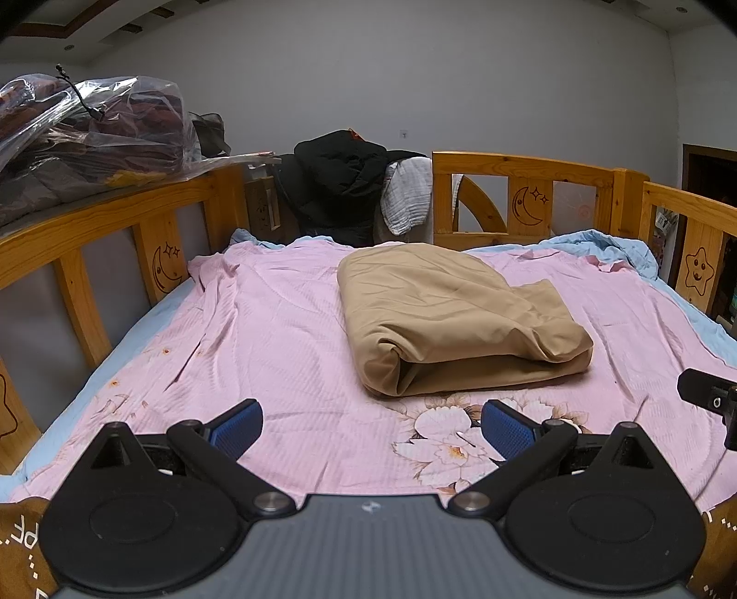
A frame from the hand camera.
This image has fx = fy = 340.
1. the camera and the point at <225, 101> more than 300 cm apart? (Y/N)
N
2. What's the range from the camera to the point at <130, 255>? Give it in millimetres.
Depth: 493 mm.
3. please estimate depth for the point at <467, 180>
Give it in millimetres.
Looks like 1137 mm.
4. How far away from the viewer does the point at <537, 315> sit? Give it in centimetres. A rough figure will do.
I'd say 38 cm.
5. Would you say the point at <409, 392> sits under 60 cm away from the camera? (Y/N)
Y
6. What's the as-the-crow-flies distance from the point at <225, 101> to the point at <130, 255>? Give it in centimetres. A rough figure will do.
Close to 238 cm.
